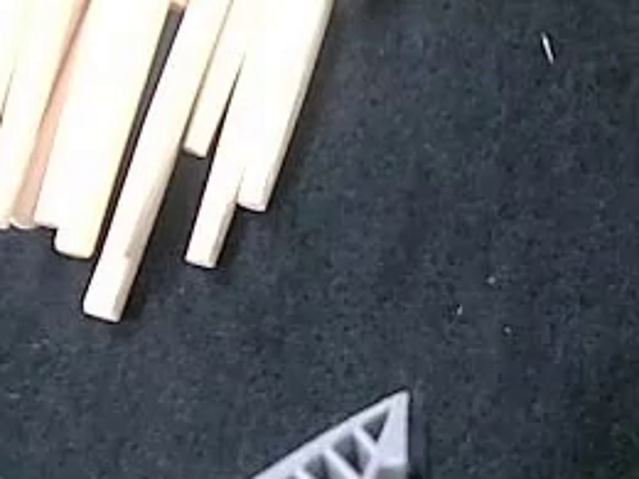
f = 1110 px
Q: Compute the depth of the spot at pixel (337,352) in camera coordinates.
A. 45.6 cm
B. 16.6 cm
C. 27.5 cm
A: B. 16.6 cm
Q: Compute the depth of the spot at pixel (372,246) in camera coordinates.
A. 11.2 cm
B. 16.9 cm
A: B. 16.9 cm
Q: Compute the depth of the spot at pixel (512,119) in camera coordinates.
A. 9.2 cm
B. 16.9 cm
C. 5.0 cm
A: B. 16.9 cm
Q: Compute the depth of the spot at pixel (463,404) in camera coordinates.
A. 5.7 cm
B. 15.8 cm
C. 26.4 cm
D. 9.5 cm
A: B. 15.8 cm
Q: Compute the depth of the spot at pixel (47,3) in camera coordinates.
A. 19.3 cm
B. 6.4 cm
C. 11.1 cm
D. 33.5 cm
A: A. 19.3 cm
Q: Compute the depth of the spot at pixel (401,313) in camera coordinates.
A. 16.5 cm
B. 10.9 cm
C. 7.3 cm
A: A. 16.5 cm
